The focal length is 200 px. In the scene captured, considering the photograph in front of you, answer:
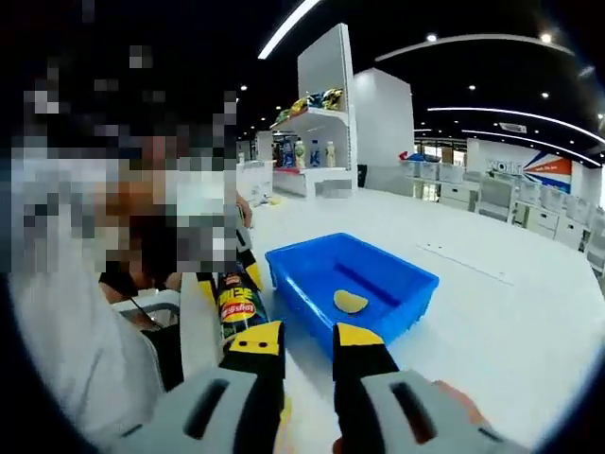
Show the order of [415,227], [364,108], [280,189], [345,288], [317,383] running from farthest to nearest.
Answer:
[364,108] > [280,189] > [415,227] > [345,288] > [317,383]

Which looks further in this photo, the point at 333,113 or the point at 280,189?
the point at 280,189

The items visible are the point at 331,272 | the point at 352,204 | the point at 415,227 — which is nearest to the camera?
the point at 331,272

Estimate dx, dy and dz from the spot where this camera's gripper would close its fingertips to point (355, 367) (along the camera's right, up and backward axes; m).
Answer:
(0.005, 0.000, 0.063)

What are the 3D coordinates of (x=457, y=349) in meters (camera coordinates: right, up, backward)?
(0.194, -0.165, -0.180)

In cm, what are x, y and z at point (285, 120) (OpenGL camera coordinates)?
(-19.9, 76.0, -126.4)

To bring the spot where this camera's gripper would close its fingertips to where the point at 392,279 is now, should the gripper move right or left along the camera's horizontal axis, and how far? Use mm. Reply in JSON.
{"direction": "right", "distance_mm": 116}

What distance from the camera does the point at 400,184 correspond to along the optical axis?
2631 mm

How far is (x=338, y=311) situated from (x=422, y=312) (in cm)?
12.7

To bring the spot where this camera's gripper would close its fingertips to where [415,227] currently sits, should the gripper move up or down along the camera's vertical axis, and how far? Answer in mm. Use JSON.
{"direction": "up", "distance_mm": 56}

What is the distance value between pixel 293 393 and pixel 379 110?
125.45 inches

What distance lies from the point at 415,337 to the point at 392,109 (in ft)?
10.983

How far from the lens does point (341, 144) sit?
1.251 m

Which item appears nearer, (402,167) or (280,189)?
(280,189)

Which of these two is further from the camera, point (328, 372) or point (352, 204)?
point (352, 204)

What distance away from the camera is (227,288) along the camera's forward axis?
250 mm

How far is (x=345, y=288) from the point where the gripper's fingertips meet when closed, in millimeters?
228

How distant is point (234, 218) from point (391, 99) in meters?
3.372

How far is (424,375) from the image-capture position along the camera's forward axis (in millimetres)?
161

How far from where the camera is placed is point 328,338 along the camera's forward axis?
0.628 feet

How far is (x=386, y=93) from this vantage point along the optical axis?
8.125ft

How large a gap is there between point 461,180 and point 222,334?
2855mm

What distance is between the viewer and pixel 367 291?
33.0 centimetres

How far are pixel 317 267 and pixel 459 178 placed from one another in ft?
8.527

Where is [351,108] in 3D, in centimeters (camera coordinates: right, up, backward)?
(24.4, 78.6, -113.2)

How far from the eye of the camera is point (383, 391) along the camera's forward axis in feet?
0.150

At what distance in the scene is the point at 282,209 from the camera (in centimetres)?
92.8
